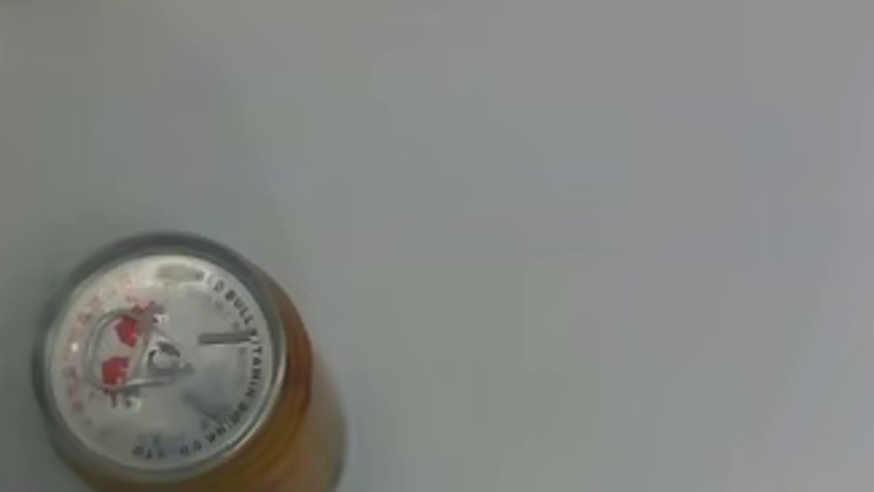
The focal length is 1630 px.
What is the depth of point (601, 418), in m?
0.45
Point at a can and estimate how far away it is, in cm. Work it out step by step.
Position in the image: (189, 401)
Edge pixels: (98, 490), (288, 299)
Apparent size = sqrt((288 - 98)**2 + (490 - 299)**2) = 269 px
Physical size ~ 6.1 cm
Depth = focal length * physical size / apparent size = 1630 * 6.1 / 269 = 37.0 cm
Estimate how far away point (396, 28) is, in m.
0.49
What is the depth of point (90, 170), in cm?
48.3
